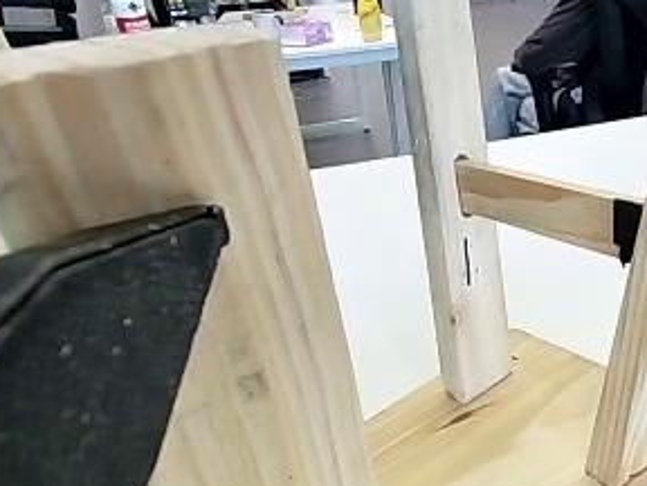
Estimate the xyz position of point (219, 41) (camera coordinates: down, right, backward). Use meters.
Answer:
(-0.030, -0.015, -0.106)

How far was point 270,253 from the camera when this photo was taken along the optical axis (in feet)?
0.40

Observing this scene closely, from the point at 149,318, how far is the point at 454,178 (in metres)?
0.20

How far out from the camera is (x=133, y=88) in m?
0.10

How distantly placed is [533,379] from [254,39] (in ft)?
0.90

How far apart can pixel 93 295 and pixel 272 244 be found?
44 mm

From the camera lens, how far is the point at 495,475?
0.28 m

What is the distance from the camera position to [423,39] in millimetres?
245

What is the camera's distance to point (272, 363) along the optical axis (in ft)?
0.43

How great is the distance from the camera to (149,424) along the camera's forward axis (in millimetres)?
91

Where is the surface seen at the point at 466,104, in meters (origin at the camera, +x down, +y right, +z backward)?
(-0.055, 0.055, -0.262)

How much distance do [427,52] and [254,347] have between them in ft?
0.51

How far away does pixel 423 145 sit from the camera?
26.6cm

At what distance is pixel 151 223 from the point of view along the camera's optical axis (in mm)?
93

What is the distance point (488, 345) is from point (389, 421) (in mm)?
59

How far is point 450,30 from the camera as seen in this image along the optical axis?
0.812 feet

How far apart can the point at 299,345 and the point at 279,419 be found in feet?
0.05

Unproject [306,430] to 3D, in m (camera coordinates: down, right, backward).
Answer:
(0.036, -0.003, -0.141)
